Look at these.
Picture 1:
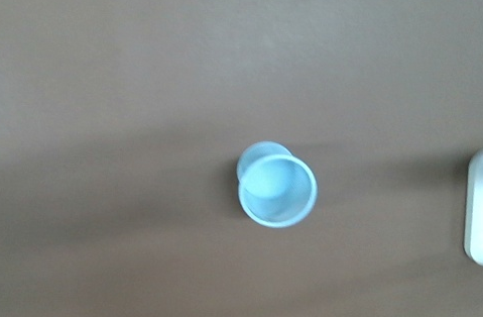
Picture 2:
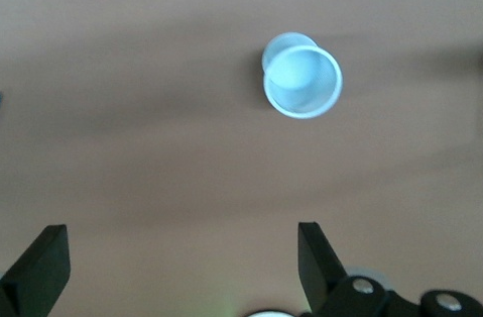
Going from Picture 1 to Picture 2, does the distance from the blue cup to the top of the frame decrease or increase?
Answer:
Decrease
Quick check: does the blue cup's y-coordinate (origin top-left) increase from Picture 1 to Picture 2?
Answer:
No
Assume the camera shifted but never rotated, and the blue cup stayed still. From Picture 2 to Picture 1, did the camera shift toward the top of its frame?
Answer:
Yes
